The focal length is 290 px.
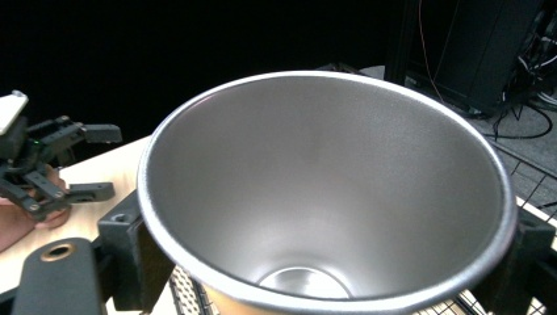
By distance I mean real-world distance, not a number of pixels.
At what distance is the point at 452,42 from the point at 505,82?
286 millimetres

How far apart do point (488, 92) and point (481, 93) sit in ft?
0.085

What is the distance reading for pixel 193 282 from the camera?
29.2cm

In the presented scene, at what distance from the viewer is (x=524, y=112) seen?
1411 mm

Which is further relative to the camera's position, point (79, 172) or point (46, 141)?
point (79, 172)

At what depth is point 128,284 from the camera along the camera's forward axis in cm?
6.7

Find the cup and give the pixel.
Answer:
[329, 190]

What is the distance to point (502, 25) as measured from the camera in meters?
1.155

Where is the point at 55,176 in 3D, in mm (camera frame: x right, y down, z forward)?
(-254, 22, 324)

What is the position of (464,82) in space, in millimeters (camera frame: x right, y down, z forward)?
(902, -365, 1373)

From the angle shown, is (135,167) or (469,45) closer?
(135,167)

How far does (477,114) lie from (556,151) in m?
0.333

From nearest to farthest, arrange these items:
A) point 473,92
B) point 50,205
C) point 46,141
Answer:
1. point 50,205
2. point 46,141
3. point 473,92

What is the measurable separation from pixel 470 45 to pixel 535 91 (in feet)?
1.432

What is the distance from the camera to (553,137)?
4.194 ft

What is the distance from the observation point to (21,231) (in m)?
0.364

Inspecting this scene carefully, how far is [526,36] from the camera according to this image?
1.128 m

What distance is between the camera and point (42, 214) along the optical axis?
28.0 centimetres
